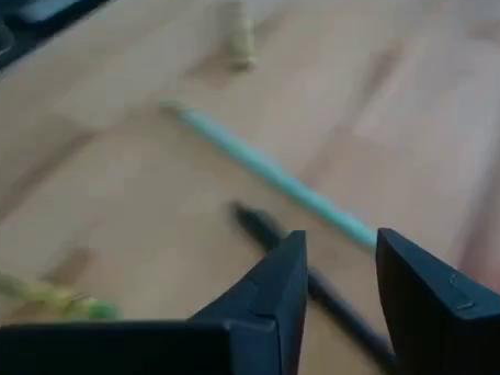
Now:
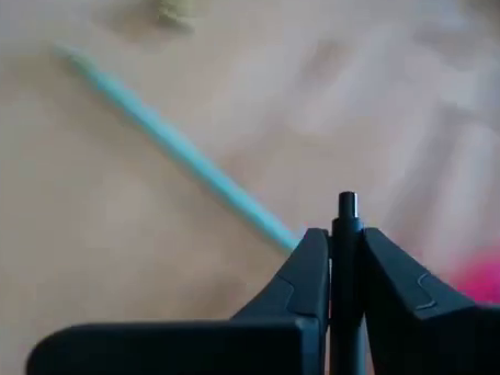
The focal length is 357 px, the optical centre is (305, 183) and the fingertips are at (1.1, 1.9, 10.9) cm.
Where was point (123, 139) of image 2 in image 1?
[213, 162]
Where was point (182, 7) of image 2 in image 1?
[249, 49]
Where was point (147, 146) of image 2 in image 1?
[232, 165]
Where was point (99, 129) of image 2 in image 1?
[193, 157]
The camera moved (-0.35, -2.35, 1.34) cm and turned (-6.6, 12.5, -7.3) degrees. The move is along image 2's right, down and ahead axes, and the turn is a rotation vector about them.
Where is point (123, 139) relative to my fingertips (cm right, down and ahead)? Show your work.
Same point in image 1: (213, 162)
Lens distortion: small
Corrected for the turn = (213, 162) rotated by (6.6, -12.5, 7.3) degrees = (128, 98)
Disparity in y = 98 - 139 = -41 px
Pixels from centre = 98 - 183 = -85 px
Depth = (focal length * move down - pixels from centre * move ahead) / disparity = (357 * (-2.35) - (-85) * 1.34) / (-41) = (-838.95 - (-113.9)) / (-41) = -725.05 / (-41) = 17.7 cm
Right of the camera = (x - centre x) * depth / focal length = (123 - 305) * 17.7 / 357 = -9.0 cm
Down from the camera = (y - centre y) * depth / focal length = (139 - 183) * 17.7 / 357 = -2.2 cm
From the fingertips = (right, down, depth) - fingertips = (-9.0, -2.2, 17.7) - (1.1, 1.9, 10.9) = (-10.1, -4.1, 6.8) cm
Would the fingertips close on that exact spot? no
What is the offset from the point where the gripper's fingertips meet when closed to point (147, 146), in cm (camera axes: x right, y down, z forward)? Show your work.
Same point in image 1: (232, 165)
Lens distortion: small
Corrected for the turn = (232, 165) rotated by (6.6, -12.5, 7.3) degrees = (150, 105)
Disparity in y = 105 - 146 = -41 px
Pixels from centre = 105 - 183 = -78 px
Depth = (focal length * move down - pixels from centre * move ahead) / disparity = (357 * (-2.35) - (-78) * 1.34) / (-41) = (-838.95 - (-104.52)) / (-41) = -734.43 / (-41) = 17.9 cm
Right of the camera = (x - centre x) * depth / focal length = (147 - 305) * 17.9 / 357 = -7.9 cm
Down from the camera = (y - centre y) * depth / focal length = (146 - 183) * 17.9 / 357 = -1.9 cm
From the fingertips = (right, down, depth) - fingertips = (-7.9, -1.9, 17.9) - (1.1, 1.9, 10.9) = (-9.0, -3.8, 7.0) cm
Would the fingertips close on that exact spot? no
